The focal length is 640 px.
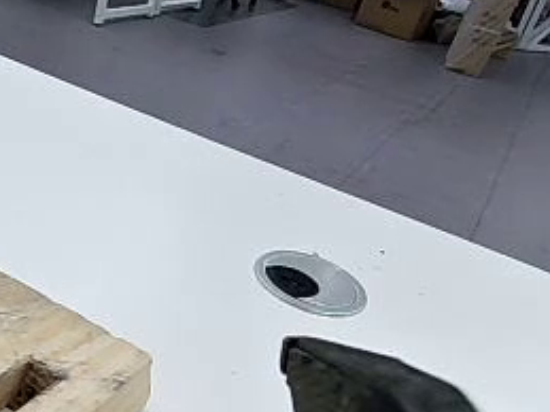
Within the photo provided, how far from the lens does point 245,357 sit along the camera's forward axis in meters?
0.279

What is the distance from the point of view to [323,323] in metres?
0.321

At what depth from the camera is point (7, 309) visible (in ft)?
0.707

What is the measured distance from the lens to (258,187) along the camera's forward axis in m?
0.441

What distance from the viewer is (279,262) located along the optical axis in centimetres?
36.1

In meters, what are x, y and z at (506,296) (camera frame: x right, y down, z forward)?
(0.125, 0.053, 0.402)

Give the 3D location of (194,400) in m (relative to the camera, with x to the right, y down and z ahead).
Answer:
(-0.029, 0.074, 0.242)

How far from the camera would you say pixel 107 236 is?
33.2 cm

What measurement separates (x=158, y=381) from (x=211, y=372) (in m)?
0.025

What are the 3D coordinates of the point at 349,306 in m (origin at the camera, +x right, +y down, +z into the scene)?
(0.037, 0.051, 0.342)

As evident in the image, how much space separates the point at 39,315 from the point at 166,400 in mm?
59

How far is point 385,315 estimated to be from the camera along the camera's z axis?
346mm

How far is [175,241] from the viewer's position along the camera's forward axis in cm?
34.9

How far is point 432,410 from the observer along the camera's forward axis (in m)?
0.073
